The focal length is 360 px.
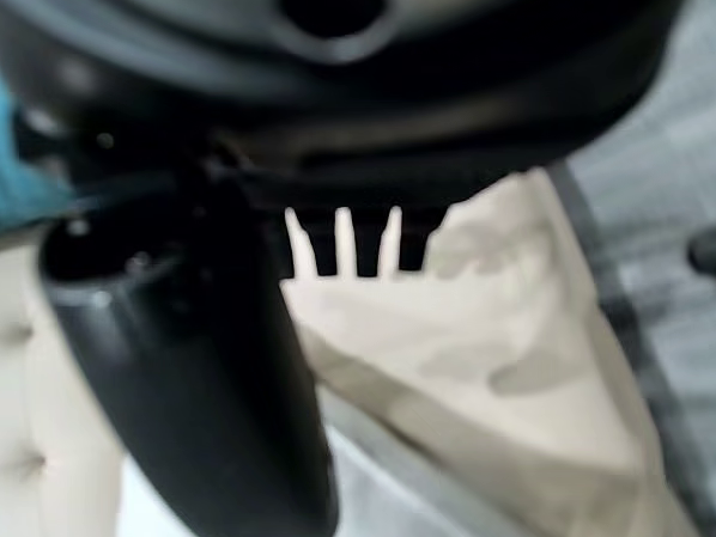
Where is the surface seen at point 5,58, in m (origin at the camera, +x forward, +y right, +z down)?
(0.046, -0.045, -0.027)

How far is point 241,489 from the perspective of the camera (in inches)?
3.29

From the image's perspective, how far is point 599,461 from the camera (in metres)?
0.221

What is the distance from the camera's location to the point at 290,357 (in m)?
0.084

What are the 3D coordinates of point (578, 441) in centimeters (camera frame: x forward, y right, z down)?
(22.6, 14.1, 11.1)

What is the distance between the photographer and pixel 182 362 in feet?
0.215

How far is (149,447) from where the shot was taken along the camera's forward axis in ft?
0.242

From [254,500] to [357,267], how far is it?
0.082 meters

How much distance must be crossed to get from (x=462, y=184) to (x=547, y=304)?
20.7 cm

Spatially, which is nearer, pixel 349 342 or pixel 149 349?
pixel 149 349

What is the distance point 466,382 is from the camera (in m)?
0.255

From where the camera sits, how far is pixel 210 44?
43 mm

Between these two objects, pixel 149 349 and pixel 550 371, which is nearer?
pixel 149 349

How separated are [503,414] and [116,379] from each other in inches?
9.46

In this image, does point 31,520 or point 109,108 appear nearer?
point 109,108

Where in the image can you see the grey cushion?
(484, 336)

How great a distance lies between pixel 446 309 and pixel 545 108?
22.1 centimetres

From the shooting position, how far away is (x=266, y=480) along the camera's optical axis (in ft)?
0.278
